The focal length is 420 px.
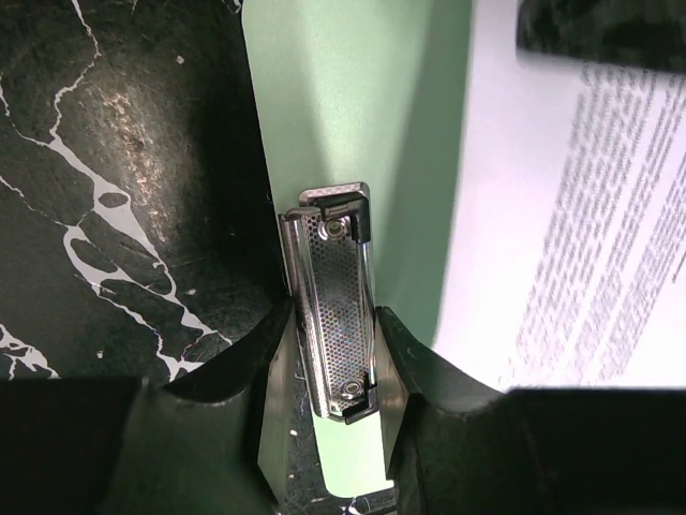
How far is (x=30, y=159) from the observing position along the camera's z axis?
10.9cm

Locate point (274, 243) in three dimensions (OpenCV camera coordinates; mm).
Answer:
(-23, -6, 138)

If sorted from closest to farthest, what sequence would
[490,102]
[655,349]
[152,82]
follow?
[152,82]
[490,102]
[655,349]

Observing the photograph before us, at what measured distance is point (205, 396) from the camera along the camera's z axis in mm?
70

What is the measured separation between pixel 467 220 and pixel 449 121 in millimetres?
36

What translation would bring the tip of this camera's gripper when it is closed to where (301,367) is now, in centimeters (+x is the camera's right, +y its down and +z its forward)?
(-1.5, 2.3, 1.8)

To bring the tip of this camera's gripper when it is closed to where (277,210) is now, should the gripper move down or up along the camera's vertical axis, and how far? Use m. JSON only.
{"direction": "up", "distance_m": 0.035}

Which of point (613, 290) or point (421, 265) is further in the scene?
point (613, 290)

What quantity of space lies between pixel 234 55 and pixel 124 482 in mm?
106

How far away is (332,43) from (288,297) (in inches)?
3.17

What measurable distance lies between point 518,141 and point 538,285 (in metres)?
0.06

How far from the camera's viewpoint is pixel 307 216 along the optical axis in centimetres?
12.7

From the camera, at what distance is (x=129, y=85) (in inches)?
4.20

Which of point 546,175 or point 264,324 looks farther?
point 546,175

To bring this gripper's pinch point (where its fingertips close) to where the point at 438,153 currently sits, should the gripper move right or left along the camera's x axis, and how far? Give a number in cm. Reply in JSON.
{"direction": "right", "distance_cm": 3.2}

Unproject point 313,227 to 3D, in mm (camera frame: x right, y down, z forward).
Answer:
(-10, -10, 130)

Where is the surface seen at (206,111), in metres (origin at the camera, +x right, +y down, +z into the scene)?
(-0.038, -0.041, 0.114)

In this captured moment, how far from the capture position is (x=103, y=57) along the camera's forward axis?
0.337ft

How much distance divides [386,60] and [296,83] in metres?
0.03

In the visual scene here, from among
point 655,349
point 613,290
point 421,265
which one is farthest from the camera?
point 655,349

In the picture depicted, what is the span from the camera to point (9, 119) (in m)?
0.10

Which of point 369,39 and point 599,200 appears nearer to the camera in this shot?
point 369,39

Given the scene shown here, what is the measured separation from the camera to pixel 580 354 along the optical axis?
19.9 centimetres

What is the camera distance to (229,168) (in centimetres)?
12.3

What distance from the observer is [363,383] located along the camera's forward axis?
0.17 meters

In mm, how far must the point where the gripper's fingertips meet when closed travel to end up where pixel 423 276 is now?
34

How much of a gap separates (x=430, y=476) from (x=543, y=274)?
0.13 m
